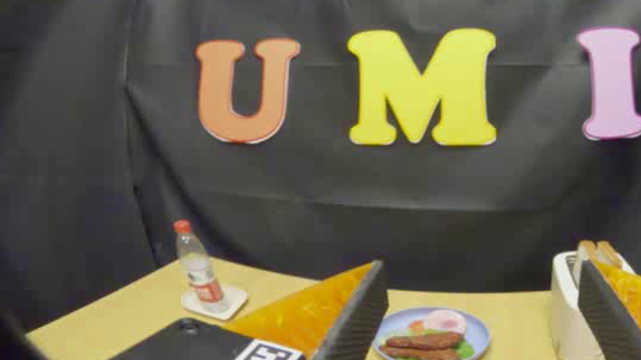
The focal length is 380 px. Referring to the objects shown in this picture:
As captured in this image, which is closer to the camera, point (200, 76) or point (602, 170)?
point (602, 170)

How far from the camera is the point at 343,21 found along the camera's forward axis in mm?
908

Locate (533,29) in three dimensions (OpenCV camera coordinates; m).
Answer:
(0.488, -0.411, 0.735)

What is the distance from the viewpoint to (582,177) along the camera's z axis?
0.741 m

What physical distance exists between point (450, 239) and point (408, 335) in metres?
0.340

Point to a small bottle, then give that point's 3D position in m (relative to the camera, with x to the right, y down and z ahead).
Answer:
(199, 266), at (-0.257, 0.199, 0.709)

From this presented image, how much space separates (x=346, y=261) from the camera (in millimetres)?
987

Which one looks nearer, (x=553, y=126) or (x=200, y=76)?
(x=553, y=126)

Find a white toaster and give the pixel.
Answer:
(571, 313)

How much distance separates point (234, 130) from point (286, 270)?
0.447 meters

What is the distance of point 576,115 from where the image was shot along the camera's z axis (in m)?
0.720

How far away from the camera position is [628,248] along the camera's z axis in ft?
2.399

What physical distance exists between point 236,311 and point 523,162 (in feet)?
2.492

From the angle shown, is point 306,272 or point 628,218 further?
point 306,272

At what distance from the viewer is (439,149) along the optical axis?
0.863 meters

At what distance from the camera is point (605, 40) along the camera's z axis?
655 mm

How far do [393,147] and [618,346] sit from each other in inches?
33.30

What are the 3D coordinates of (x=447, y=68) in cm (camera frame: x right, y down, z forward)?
(29.4, -30.3, 83.1)

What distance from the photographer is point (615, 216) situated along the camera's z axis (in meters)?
0.732
